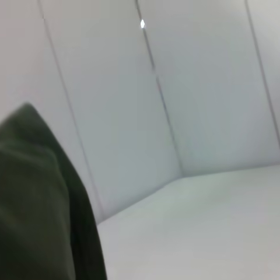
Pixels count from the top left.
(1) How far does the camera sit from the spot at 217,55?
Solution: 109.6 centimetres.
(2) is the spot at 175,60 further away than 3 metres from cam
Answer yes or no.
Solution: No.
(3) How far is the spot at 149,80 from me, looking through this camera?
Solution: 124.6 centimetres.
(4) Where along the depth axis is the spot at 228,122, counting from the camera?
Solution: 112.1 centimetres.
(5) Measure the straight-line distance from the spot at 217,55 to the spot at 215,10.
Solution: 13.1 centimetres.
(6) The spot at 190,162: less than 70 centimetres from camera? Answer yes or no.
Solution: No.
